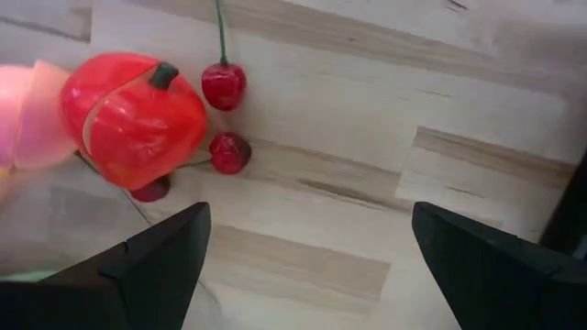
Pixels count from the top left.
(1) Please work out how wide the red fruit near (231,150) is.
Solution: 21 mm
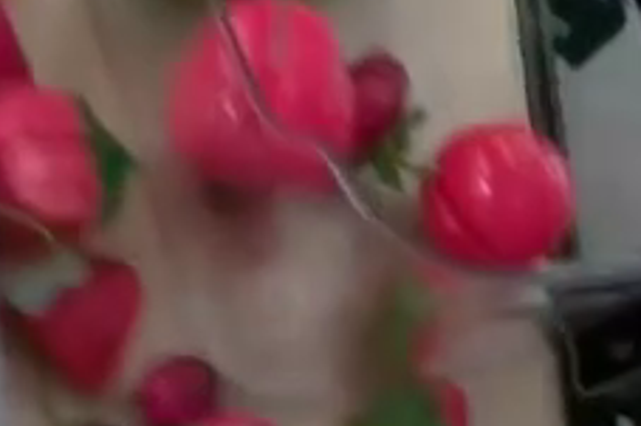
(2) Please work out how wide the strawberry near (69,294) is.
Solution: 31 mm
